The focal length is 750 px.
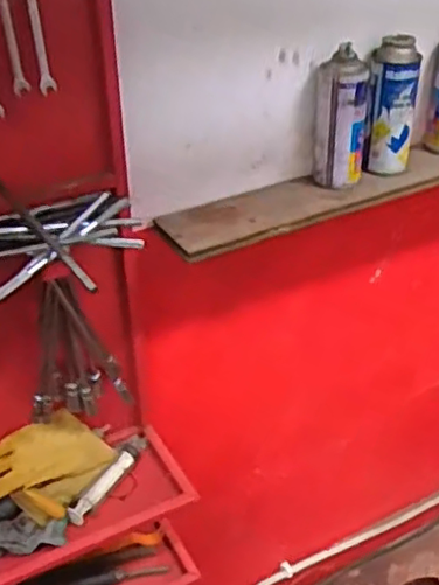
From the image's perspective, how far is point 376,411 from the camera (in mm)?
1456

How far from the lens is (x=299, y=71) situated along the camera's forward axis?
37.68 inches

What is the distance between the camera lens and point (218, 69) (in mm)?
903

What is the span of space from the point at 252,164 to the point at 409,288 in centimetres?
46.0

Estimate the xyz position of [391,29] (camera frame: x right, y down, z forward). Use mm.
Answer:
(222, -337, 989)

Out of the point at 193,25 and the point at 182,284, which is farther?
the point at 182,284

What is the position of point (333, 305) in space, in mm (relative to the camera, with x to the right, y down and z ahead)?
(186, 22, 1222)

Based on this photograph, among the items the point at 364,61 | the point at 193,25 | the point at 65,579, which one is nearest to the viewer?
the point at 193,25

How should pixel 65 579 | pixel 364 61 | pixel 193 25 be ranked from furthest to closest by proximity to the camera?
pixel 65 579 → pixel 364 61 → pixel 193 25

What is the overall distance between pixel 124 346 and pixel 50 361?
0.378 feet

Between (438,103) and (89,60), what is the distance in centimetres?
51.2

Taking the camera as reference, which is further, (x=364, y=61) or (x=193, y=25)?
(x=364, y=61)

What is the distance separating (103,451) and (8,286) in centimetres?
34.4

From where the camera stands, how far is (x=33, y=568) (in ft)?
3.081

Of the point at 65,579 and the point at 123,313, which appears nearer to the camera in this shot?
the point at 123,313

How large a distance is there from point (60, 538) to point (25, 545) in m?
0.045

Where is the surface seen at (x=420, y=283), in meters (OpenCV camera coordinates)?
(0.353, -0.015, 1.314)

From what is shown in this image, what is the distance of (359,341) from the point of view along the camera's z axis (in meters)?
1.313

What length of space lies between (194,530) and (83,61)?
0.856 m

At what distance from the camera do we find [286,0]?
0.906 m

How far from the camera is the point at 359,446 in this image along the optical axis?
148.7 cm

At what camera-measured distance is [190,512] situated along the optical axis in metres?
1.312

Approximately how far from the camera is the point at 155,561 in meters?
1.134
